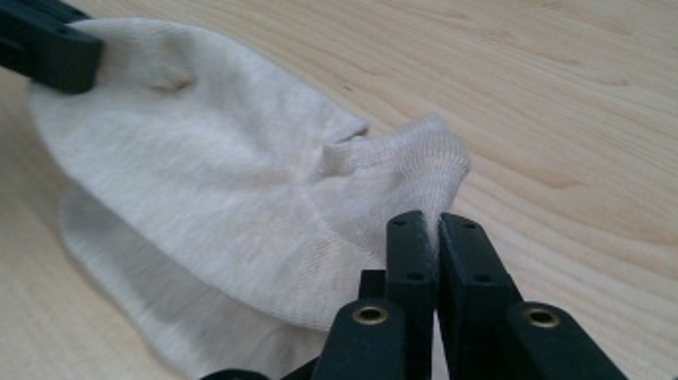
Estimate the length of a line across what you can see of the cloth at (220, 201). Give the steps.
Actual size ≈ 11.2 cm
Edge pixels: (161, 357), (273, 65)
Apparent size = √((273 − 161)² + (357 − 65)²) = 313 px
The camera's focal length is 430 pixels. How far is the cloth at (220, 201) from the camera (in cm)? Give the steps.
Distance from the camera = focal length × actual size / apparent size = 430 × 11.2 / 313 = 15.4 cm
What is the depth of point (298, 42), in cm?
27.5
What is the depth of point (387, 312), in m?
0.073
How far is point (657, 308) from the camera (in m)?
0.167
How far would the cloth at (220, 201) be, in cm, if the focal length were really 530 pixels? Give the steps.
Distance from the camera = focal length × actual size / apparent size = 530 × 11.2 / 313 = 19.0 cm
